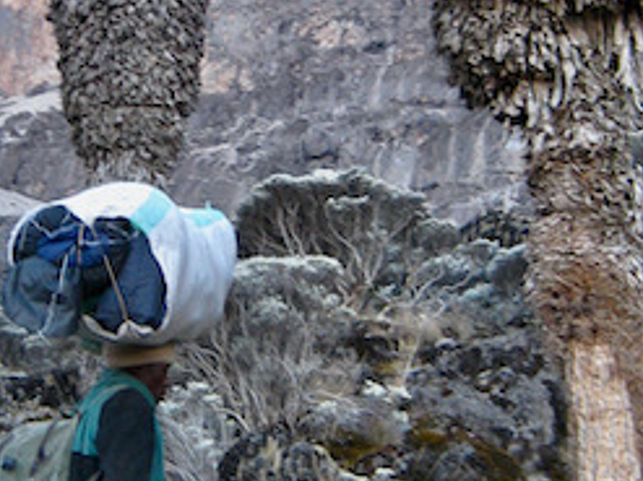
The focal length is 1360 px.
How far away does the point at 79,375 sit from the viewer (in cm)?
1153

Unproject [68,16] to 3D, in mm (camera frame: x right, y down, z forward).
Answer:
(-2017, -1790, 10702)

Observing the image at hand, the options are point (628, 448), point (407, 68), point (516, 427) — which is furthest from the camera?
point (407, 68)

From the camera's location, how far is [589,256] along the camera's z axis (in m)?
4.83

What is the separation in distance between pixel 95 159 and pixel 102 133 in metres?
0.24

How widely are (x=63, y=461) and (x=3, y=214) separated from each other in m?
56.4

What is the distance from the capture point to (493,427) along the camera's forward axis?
9245 mm

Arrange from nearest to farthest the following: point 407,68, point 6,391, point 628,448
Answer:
point 628,448
point 6,391
point 407,68

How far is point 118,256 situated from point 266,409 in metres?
6.51

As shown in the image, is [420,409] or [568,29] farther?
[420,409]

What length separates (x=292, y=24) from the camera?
76.4 metres

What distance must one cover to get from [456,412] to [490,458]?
2.42 feet

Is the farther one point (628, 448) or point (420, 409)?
point (420, 409)

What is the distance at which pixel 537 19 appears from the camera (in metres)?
5.03

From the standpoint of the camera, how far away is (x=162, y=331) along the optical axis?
11.6 ft

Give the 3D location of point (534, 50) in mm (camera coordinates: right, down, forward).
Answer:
(769, -691, 5008)

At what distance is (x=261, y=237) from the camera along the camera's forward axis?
15416 mm

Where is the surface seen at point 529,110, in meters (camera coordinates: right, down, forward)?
(0.75, -0.48, 5.04)

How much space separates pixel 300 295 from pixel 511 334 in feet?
5.95

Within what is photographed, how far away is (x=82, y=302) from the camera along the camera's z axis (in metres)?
3.55

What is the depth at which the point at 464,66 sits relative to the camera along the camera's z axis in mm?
5187

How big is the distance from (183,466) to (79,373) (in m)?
3.63

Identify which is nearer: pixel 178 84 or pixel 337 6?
pixel 178 84
